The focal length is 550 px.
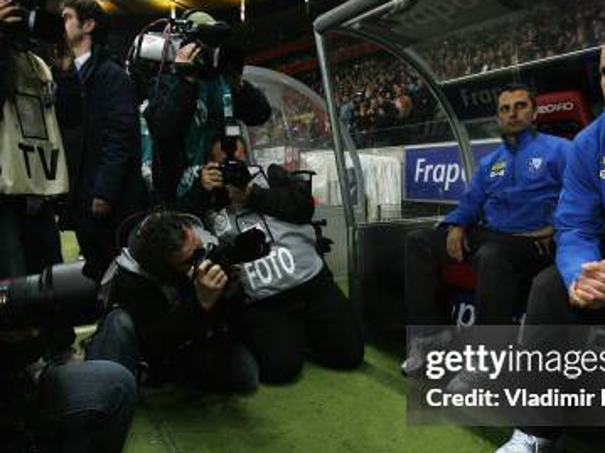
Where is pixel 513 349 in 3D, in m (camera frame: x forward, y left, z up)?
(2.01, -0.80, -0.47)

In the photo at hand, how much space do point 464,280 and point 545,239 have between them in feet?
1.27

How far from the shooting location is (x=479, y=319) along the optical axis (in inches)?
86.2

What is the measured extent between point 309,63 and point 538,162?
1449 cm

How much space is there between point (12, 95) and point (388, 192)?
3257mm

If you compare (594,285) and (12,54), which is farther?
(12,54)

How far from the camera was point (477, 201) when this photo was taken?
105 inches

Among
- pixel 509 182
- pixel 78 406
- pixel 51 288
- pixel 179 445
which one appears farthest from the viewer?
pixel 509 182

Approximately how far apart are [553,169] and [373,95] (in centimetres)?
284

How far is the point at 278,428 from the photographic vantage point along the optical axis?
2.06 m

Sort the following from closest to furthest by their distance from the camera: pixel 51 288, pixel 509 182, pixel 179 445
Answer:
1. pixel 51 288
2. pixel 179 445
3. pixel 509 182

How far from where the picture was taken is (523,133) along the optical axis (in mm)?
2596

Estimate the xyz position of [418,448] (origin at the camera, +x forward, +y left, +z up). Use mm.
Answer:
(1864, -410, -784)

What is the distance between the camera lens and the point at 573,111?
110 inches

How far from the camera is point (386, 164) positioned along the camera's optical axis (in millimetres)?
4783

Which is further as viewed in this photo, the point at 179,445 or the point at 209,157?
the point at 209,157

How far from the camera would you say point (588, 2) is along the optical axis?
426 cm

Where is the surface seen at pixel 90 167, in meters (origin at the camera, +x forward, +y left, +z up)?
(2.57, 0.98, 0.27)

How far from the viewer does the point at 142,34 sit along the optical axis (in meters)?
2.57

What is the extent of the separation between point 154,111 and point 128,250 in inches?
27.4

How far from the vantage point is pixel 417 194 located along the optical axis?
455 centimetres

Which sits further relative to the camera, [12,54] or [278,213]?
[278,213]

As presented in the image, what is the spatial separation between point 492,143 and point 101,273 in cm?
278
